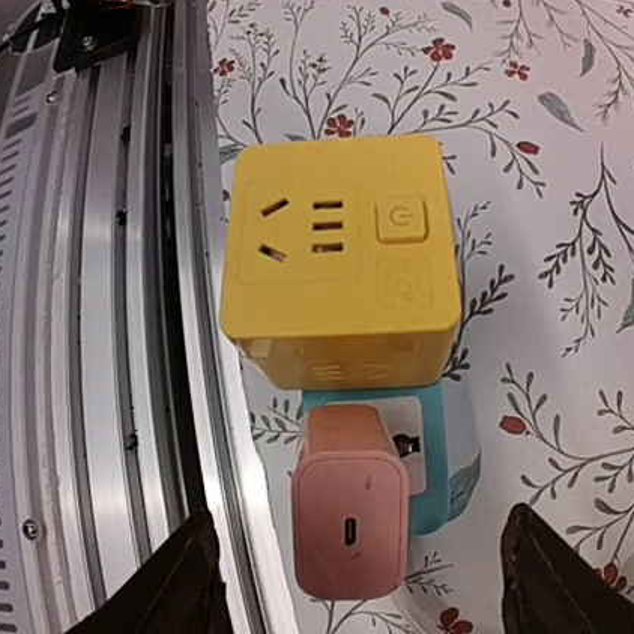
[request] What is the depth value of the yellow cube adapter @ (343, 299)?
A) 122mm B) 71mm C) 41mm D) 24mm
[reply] A
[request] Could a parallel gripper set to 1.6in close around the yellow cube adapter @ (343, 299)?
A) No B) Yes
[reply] A
